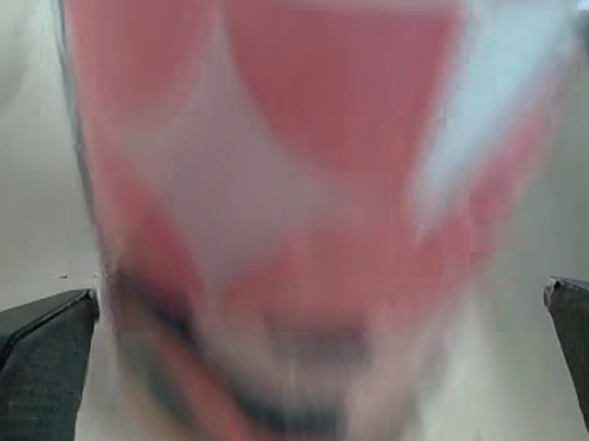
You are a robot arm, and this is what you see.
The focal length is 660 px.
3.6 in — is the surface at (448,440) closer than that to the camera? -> No.
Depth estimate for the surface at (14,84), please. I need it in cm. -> That's 20.2 cm.
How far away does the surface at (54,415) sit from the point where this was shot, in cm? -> 8.1 cm from the camera.
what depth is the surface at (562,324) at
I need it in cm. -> Its depth is about 9.5 cm.
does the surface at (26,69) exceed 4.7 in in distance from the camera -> Yes.
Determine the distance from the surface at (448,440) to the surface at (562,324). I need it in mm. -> About 36 mm apart.
